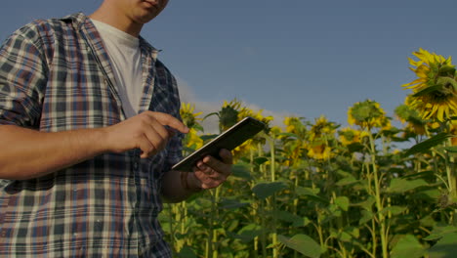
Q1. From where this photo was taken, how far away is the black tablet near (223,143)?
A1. 1.63 meters

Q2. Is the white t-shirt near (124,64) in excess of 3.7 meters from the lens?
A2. No

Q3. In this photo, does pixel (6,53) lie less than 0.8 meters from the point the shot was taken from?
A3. No

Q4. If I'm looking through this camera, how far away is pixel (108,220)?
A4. 1.59 meters

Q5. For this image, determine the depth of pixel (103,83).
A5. 1.67 meters

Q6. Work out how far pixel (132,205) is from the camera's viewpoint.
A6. 1.63 meters

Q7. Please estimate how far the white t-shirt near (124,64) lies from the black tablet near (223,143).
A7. 0.36 meters

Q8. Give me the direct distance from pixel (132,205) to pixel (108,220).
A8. 0.07 meters

